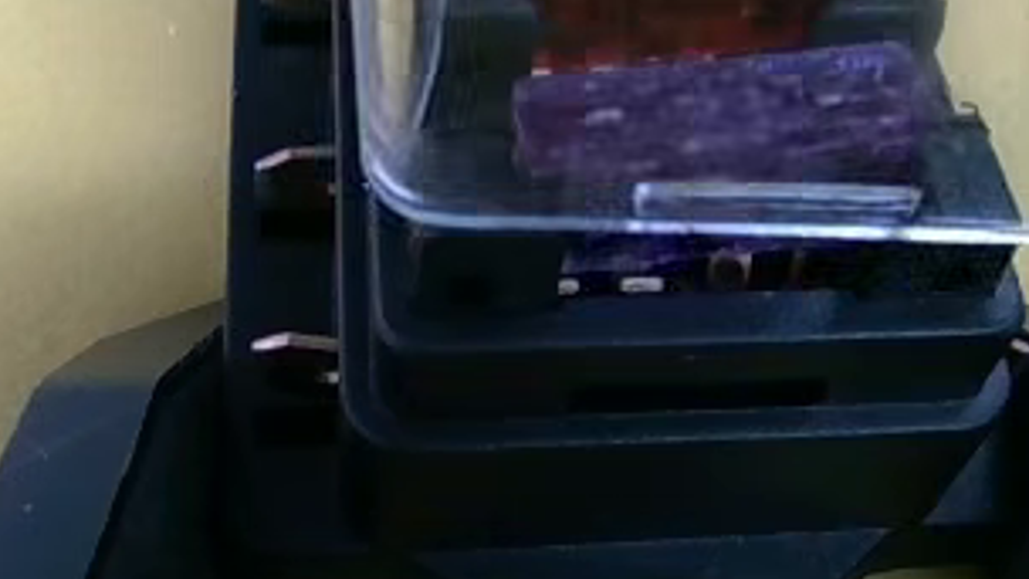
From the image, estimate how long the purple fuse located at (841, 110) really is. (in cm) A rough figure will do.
Roughly 2 cm.

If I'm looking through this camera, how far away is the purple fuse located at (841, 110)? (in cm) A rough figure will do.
Roughly 6 cm.

